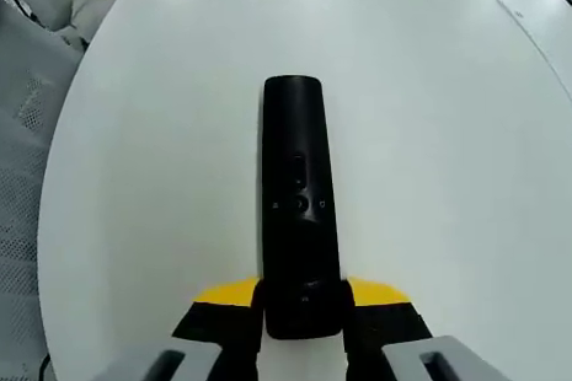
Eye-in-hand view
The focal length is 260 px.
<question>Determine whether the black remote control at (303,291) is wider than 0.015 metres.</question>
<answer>Yes.</answer>
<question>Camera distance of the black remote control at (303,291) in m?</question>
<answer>Approximately 0.107 metres.</answer>
